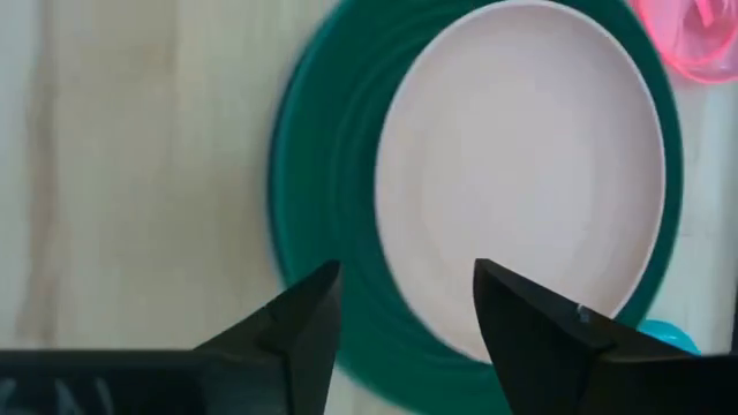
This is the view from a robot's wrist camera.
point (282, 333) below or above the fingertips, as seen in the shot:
below
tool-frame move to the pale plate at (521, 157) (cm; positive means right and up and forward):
(8, 1, 12)
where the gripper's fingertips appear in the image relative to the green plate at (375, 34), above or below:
below
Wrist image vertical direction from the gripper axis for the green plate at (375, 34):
up
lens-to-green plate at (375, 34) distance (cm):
18
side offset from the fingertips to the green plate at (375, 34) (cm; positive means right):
-1
